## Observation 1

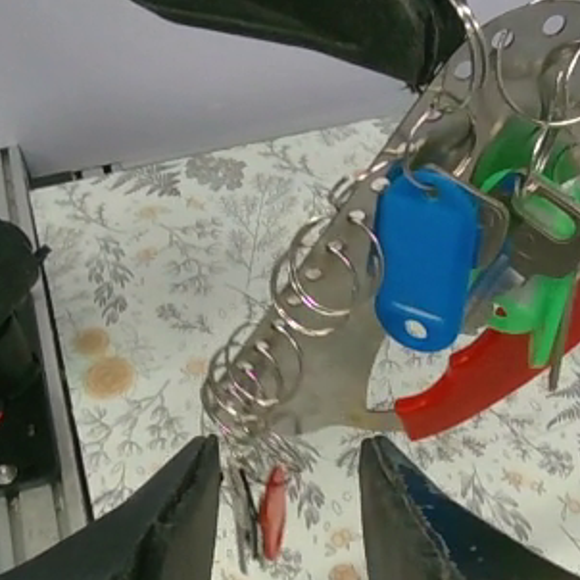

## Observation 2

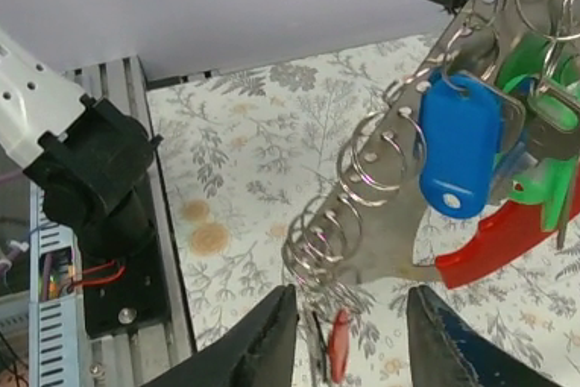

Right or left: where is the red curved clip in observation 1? right
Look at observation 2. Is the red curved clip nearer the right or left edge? right
